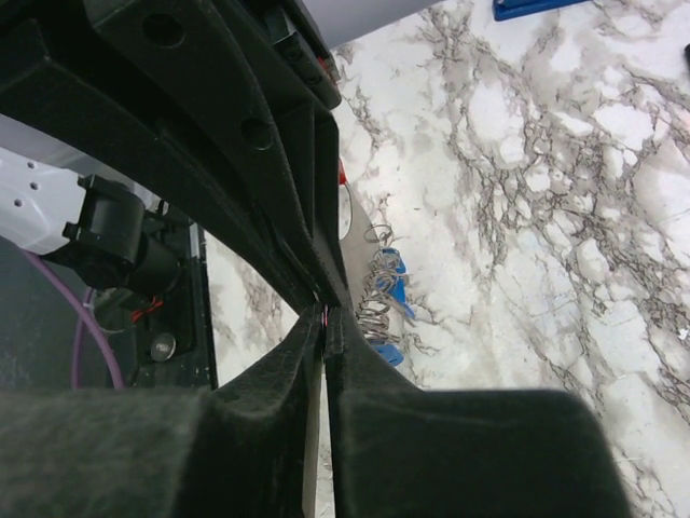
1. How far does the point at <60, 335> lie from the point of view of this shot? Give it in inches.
19.8 in
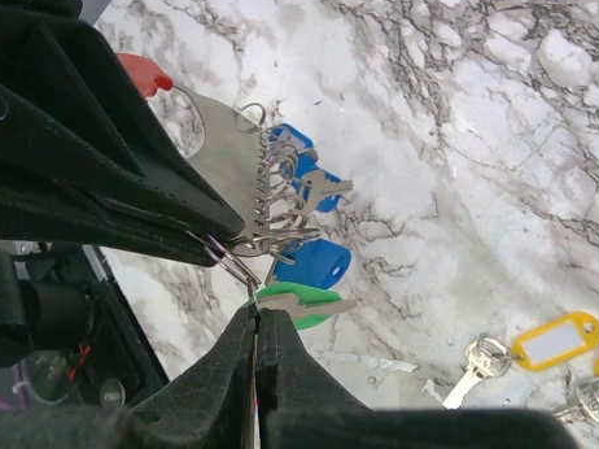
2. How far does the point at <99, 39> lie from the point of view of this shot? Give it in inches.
6.1 in
